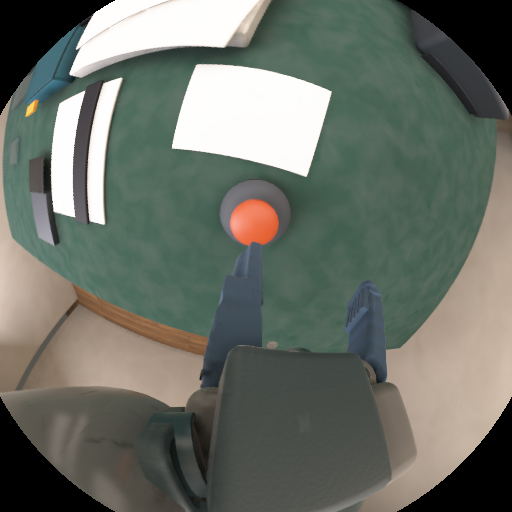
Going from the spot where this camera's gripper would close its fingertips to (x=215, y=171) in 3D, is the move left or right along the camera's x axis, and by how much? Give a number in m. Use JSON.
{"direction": "left", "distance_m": 0.053}

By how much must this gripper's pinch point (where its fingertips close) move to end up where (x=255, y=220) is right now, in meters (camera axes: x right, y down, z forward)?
(-0.003, -0.040, 0.029)

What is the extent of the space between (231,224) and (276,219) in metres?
0.048

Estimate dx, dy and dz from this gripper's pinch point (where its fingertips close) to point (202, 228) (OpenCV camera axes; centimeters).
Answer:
(-7.8, -4.3, 8.9)

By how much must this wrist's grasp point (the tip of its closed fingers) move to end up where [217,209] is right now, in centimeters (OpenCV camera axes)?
(-5.4, -6.6, 7.6)

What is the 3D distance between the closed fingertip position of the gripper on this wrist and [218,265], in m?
0.133

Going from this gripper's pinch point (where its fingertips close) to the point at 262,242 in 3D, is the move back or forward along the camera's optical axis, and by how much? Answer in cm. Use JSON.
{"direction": "forward", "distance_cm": 4.2}

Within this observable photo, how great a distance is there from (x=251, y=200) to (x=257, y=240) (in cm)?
4.4

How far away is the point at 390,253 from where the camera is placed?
25.0 cm

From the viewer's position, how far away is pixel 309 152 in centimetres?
18.4

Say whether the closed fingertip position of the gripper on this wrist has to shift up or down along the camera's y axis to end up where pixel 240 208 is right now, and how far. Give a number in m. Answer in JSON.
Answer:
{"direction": "up", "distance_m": 0.052}

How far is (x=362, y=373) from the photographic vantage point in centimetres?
2.7

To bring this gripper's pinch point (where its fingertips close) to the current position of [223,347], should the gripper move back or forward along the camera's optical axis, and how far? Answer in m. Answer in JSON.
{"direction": "back", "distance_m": 0.096}

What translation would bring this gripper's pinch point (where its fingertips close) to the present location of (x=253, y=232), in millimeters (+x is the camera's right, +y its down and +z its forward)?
(-5, -29, 35)

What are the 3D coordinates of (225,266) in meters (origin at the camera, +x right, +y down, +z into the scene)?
(-0.047, 0.016, 0.269)

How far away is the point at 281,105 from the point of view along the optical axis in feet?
0.510

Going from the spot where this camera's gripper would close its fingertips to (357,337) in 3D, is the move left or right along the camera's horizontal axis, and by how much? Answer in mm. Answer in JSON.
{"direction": "right", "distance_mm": 65}

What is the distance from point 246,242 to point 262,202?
47 millimetres

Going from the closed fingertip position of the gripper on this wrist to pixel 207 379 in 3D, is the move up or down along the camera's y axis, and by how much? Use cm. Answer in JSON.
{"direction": "down", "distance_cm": 3.9}

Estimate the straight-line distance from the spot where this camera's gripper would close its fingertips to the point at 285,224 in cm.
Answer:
8.7
